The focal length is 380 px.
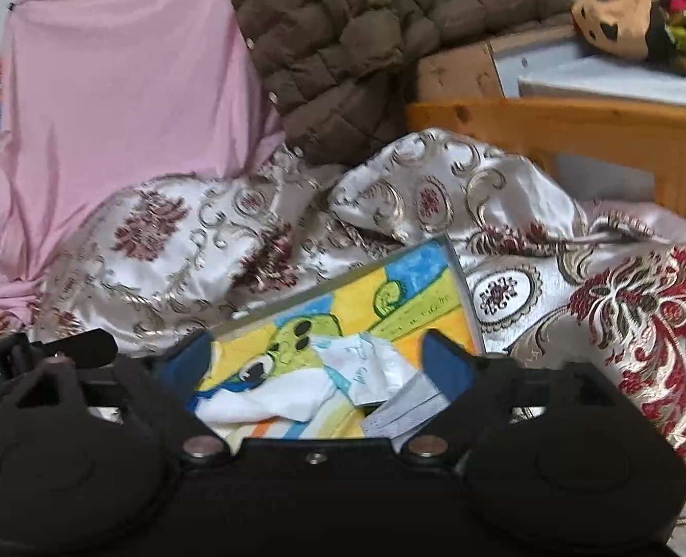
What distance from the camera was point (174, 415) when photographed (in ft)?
0.216

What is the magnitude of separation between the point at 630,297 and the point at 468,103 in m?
0.274

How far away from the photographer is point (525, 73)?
0.349m

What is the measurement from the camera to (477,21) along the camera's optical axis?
17.20 inches

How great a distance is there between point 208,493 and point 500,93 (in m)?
0.425

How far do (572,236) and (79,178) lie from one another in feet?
3.467

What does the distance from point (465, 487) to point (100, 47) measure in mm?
1180

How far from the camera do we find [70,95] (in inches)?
29.67

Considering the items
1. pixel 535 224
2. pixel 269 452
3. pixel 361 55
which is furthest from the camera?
pixel 361 55

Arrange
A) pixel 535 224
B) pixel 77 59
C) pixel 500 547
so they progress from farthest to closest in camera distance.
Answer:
pixel 77 59 > pixel 535 224 > pixel 500 547

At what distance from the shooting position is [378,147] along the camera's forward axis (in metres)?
0.581

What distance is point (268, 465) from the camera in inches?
2.24

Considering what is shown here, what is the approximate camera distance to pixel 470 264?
0.339m

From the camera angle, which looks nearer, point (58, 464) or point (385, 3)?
point (58, 464)

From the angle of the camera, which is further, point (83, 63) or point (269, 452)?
point (83, 63)

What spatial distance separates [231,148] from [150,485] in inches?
38.34

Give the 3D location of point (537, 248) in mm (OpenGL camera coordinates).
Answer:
(160, 23, -286)

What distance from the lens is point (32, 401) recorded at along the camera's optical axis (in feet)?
0.210

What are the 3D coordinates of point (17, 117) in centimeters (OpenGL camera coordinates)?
(-92.5, 44.8, -71.0)

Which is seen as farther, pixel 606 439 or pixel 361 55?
pixel 361 55

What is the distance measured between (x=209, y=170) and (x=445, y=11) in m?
0.688

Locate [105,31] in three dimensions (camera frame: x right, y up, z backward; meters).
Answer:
(-0.654, 0.679, -0.739)

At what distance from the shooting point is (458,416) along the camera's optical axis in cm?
6.9
